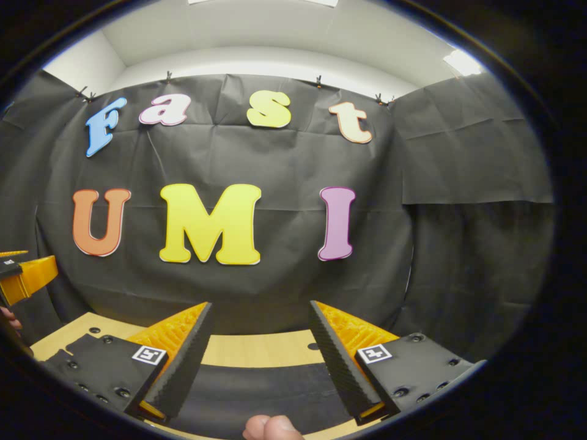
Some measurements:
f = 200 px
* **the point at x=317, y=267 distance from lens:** 29 in
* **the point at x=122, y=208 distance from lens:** 19 in
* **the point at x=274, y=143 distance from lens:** 31 in
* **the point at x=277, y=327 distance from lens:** 26 in
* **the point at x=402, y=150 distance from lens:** 43 in
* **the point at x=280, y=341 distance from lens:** 24 in
